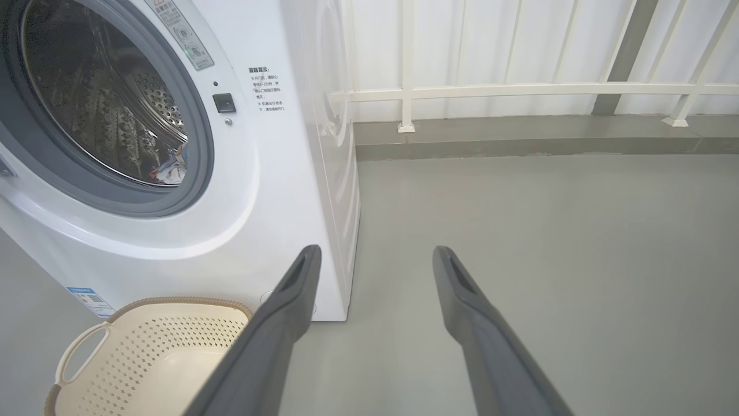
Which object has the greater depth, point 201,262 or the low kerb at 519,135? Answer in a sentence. The low kerb at 519,135 sits farther back.
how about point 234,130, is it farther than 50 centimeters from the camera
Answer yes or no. no
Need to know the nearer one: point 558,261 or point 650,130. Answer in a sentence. Point 558,261 is nearer.
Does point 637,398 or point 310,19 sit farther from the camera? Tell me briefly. Point 637,398, by depth.
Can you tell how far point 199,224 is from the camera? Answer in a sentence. Point 199,224 sits about 43.3 centimeters away.
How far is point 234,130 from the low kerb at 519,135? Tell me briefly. roughly 99.2 centimeters
